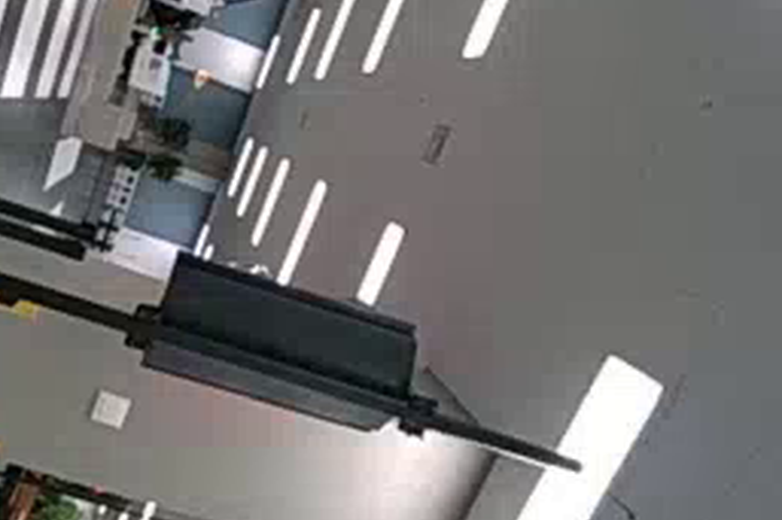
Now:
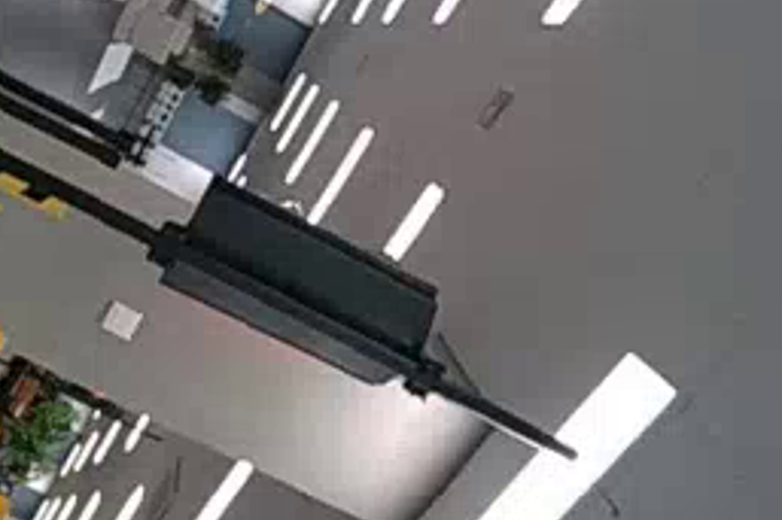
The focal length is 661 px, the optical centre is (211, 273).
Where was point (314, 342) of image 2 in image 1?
[300, 398]
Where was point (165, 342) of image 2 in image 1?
[156, 423]
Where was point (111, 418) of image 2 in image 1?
[116, 511]
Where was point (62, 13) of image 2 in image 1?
[7, 118]
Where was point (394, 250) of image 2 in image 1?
[366, 296]
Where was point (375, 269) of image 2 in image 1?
[350, 317]
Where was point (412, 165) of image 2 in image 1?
[368, 210]
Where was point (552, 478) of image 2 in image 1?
[563, 495]
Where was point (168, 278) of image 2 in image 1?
[149, 359]
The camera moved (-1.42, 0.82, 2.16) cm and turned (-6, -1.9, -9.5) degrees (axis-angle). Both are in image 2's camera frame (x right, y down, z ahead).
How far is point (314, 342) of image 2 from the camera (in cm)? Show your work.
Same point in image 1: (300, 398)
Lens distortion: small
With the camera's turn undone = (300, 398) rotated by (6, 1.9, 9.5) degrees = (305, 343)
Shift in x = 305 - 314 = -9 px, too small to triangulate
Estimated depth ≈ 175.4 cm
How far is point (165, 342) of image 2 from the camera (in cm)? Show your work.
Same point in image 1: (156, 423)
Lens distortion: small
With the camera's turn undone = (156, 423) rotated by (6, 1.9, 9.5) degrees = (161, 343)
Shift in x = 161 - 165 = -4 px, too small to triangulate
Estimated depth ≈ 249.7 cm
